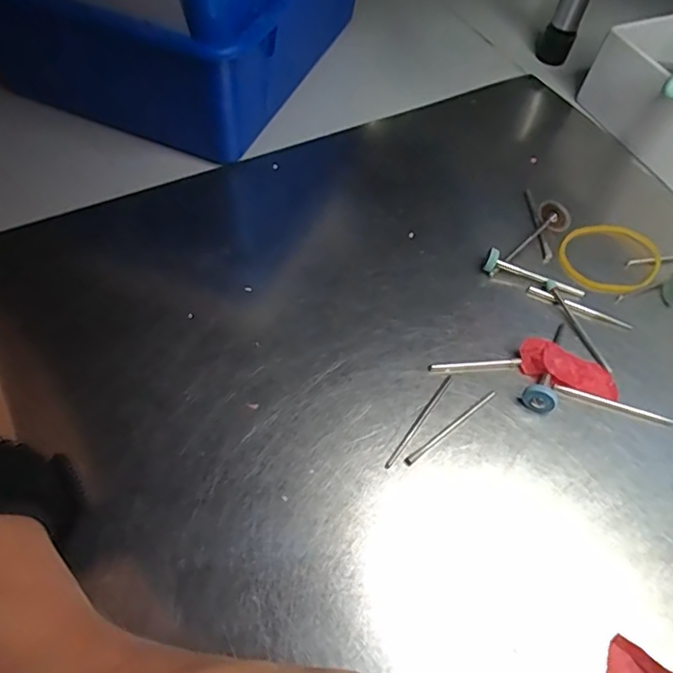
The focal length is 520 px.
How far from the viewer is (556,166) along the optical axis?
1.093ft

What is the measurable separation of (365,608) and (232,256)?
0.20m

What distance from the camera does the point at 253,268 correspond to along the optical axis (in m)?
0.30

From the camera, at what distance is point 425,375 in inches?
7.76

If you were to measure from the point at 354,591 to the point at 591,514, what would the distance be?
83mm

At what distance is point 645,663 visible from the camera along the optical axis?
146 millimetres

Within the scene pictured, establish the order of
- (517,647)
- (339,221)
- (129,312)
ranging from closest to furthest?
(517,647), (129,312), (339,221)

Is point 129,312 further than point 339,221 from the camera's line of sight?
No

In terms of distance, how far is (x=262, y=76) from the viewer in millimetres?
237

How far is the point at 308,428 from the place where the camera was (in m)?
0.18

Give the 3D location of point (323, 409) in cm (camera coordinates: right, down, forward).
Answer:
(-0.4, 2.6, 18.7)

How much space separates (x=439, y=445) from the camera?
18.2cm

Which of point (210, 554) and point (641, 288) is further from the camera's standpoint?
point (641, 288)

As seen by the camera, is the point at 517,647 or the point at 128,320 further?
the point at 128,320

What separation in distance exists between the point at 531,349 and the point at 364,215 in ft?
0.55

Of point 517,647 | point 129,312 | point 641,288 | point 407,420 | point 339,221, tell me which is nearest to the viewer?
point 517,647

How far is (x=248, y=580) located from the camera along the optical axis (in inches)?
6.18

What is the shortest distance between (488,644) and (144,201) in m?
0.23

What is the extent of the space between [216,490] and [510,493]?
98mm

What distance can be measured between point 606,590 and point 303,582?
9.3 cm

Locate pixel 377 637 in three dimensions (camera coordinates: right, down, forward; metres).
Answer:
(0.012, 0.087, 0.150)

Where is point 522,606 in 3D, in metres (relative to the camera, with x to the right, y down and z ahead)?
(0.056, 0.081, 0.156)

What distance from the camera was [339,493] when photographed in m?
0.17
